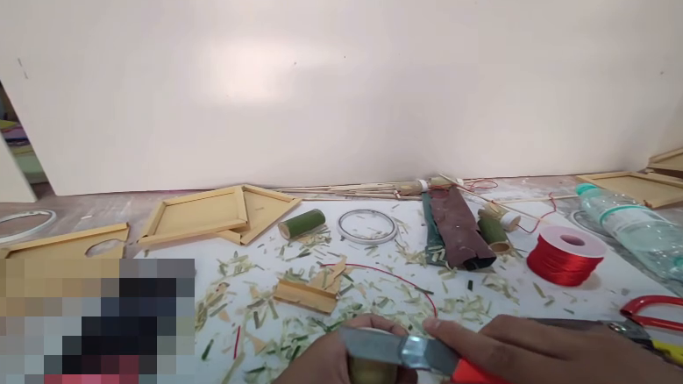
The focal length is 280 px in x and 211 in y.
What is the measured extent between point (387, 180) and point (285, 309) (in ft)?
1.160

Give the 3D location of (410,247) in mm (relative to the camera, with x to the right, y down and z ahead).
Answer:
(90, 92, 389)

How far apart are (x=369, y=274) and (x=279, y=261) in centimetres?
11.0

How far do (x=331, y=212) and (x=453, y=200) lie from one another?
20.0 cm

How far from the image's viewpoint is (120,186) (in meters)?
0.555

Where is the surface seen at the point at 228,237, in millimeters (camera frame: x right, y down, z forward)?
(-152, 77, 395)

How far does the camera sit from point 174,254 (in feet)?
1.233

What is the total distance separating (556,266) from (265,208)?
15.34 inches

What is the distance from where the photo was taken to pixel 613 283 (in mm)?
350

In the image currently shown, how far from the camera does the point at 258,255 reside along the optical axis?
37.6cm

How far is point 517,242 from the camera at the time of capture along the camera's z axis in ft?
1.343

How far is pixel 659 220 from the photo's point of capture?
1.209 ft

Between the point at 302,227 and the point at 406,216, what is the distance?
16.2 cm

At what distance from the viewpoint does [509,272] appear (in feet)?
1.175

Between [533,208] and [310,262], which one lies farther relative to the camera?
[533,208]

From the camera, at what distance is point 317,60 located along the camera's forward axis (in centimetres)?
110.9

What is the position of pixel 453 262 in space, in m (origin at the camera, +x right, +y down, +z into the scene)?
(0.132, 0.105, 0.355)

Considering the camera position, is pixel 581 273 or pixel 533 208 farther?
pixel 533 208

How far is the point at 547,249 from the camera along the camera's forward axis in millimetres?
328

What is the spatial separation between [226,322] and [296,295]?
0.228 ft
